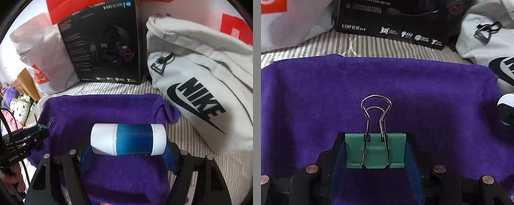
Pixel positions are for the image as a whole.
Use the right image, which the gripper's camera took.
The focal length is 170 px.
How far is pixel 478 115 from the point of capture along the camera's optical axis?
0.238m

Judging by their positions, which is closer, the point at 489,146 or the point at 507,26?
the point at 489,146

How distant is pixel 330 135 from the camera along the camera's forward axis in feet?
0.519

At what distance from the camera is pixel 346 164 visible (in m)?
0.108

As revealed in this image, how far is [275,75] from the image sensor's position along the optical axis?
5.53 inches

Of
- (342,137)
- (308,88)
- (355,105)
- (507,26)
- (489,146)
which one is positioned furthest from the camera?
(507,26)

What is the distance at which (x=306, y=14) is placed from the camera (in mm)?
174

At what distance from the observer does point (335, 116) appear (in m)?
0.171

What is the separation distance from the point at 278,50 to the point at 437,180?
250mm

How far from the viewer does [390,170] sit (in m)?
0.158

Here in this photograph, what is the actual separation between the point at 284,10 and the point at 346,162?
0.164m

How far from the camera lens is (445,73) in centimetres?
23.1

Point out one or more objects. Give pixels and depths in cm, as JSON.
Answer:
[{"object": "green binder clip", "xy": [374, 152], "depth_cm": 11.2}, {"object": "purple cloth", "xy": [324, 101], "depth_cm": 17.2}]

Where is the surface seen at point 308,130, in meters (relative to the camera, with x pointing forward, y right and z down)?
(0.153, -0.078, 0.029)

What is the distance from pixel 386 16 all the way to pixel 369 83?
12.1cm

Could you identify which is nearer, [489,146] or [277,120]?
[277,120]

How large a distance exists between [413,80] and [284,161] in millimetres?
180

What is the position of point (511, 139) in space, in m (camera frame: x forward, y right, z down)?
(0.213, 0.203, 0.063)
